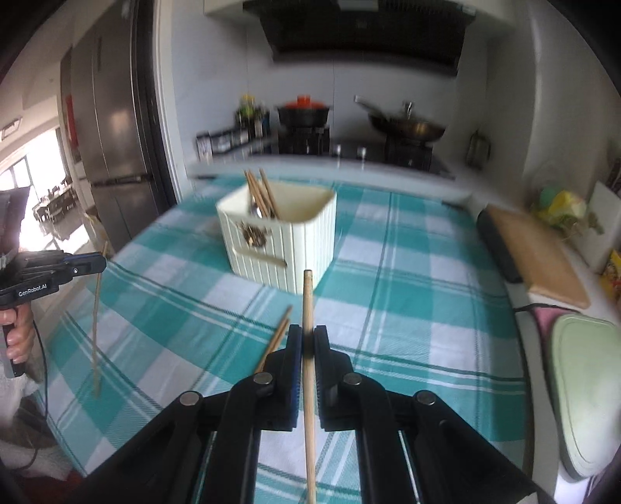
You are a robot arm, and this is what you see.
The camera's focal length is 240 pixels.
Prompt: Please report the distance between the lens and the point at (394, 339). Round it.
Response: approximately 30 centimetres

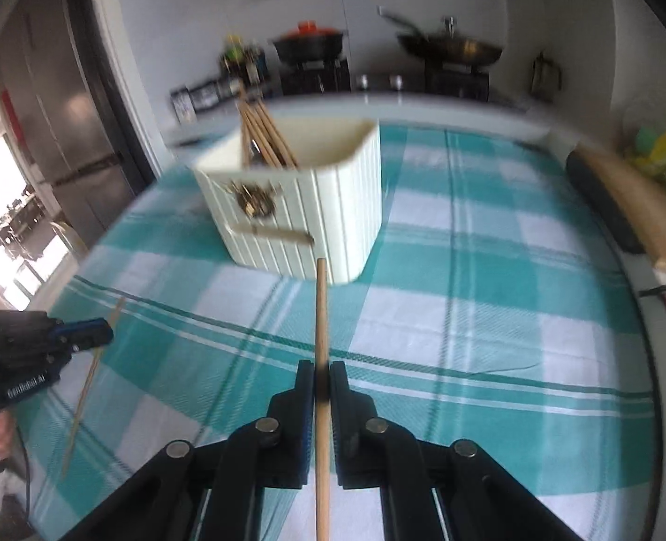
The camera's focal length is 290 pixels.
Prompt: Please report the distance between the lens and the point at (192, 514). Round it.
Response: approximately 4 centimetres

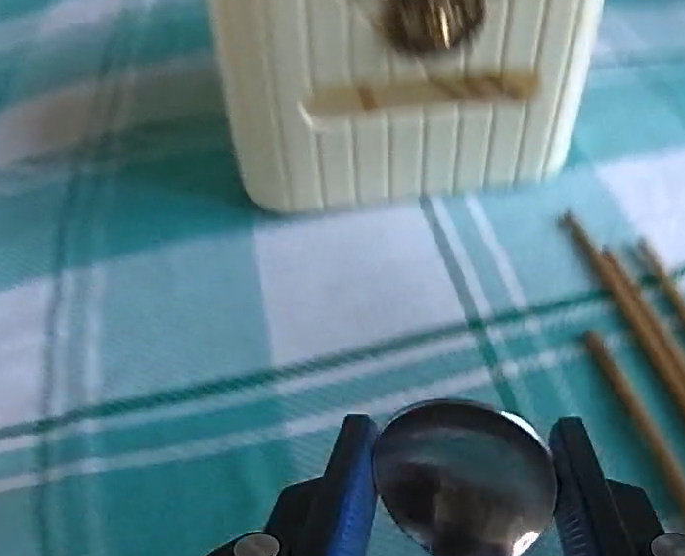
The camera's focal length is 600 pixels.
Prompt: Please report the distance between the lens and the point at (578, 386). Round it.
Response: approximately 21 centimetres

